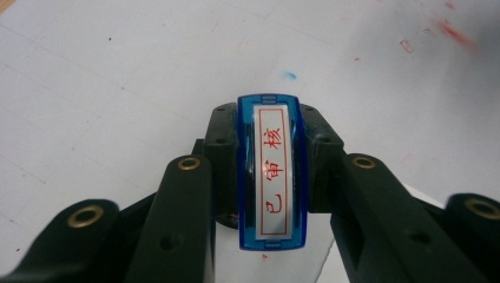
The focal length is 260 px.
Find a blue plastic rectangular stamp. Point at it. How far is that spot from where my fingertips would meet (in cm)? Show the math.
Where the fingertips would meet: pixel (261, 130), depth ≈ 10.8 cm
Blue plastic rectangular stamp: pixel (271, 151), depth ≈ 8.8 cm
Forward = object depth - fingertip depth = 8.8 - 10.8 = -2.0 cm
Right of the fingertips ≈ 0.3 cm
Down from the fingertips ≈ 0.8 cm
Distance = √(forward² + right² + down²) = √((-2.0)² + 0.3² + 0.8²) = 2.2 cm
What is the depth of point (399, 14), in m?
0.231
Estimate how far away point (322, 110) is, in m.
0.200
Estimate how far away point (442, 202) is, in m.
0.175
